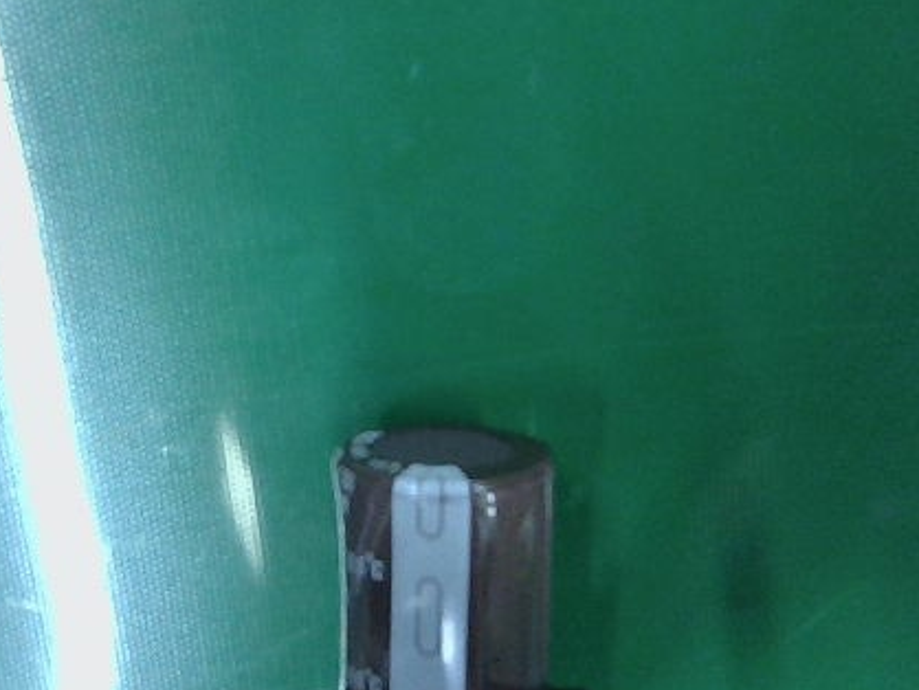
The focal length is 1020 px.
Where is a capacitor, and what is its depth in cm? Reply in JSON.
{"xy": [447, 506], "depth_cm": 13.1}
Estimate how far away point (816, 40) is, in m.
0.137
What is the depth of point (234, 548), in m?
0.161
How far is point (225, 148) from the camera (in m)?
0.148
